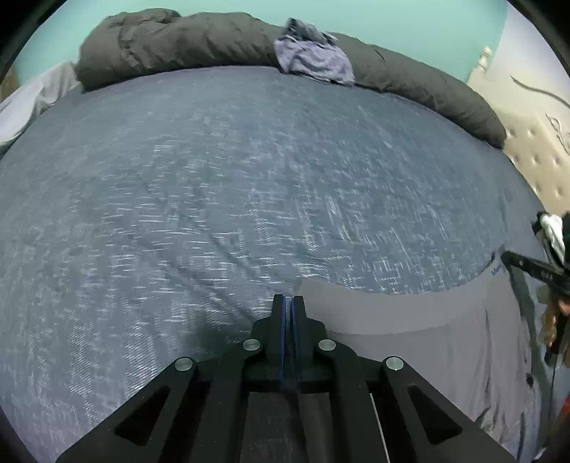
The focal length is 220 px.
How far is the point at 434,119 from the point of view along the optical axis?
50.4 cm

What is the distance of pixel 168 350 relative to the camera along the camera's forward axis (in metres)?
0.098

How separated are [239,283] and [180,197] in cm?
8.7

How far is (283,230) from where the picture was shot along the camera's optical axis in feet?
0.519

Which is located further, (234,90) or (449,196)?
(234,90)

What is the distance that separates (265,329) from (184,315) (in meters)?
0.054

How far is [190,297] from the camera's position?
0.118 m

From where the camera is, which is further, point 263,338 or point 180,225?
point 180,225

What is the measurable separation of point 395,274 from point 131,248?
7.74 inches

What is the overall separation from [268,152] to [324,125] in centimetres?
12.2

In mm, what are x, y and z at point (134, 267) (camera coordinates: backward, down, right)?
(-119, 16, -100)

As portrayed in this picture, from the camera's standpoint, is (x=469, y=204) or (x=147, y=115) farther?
(x=469, y=204)

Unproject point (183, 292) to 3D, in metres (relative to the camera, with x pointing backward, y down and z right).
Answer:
(-0.119, 0.029, -0.061)

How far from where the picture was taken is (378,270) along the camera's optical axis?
155mm

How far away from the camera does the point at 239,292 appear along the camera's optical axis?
0.126 metres

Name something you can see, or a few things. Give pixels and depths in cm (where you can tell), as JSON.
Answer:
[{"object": "rolled duvet", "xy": [178, 43]}, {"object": "grey underwear", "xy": [410, 328], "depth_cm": 13.2}, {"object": "bed", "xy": [214, 196], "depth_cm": 16.5}]

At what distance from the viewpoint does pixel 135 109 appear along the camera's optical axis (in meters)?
0.240

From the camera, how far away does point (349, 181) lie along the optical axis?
0.684 ft
